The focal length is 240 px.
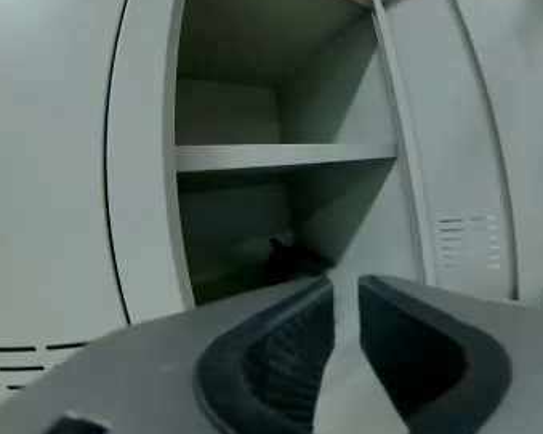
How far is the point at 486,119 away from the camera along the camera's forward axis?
0.160 metres

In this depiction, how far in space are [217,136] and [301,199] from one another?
0.236 metres

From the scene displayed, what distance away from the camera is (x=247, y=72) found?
0.478 meters

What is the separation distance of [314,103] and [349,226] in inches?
10.04

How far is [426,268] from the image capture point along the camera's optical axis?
0.247 metres

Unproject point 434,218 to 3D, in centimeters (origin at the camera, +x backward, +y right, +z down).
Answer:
(-23.8, 18.4, 1.0)

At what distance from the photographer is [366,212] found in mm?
379

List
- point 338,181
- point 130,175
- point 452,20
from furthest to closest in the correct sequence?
1. point 338,181
2. point 452,20
3. point 130,175

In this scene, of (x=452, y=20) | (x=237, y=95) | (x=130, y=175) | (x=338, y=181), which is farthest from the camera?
(x=237, y=95)

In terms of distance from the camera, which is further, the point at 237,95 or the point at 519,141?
the point at 237,95

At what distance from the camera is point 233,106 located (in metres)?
0.536

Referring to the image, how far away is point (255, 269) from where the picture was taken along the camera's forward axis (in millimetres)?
581

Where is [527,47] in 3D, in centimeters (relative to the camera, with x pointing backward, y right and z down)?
(-9.9, 22.7, -14.5)

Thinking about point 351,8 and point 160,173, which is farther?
point 351,8

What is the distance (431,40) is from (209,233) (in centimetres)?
52.3

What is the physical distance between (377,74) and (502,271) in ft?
1.013

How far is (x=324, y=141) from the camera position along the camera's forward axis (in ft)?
1.433

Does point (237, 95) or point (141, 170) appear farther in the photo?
point (237, 95)

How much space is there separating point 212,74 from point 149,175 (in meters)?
0.453

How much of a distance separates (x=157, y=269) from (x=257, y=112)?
1.682 feet

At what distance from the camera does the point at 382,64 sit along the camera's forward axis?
0.886ft

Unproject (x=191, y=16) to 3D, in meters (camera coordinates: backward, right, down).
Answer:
(-0.273, -0.134, -0.268)

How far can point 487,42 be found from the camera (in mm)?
127
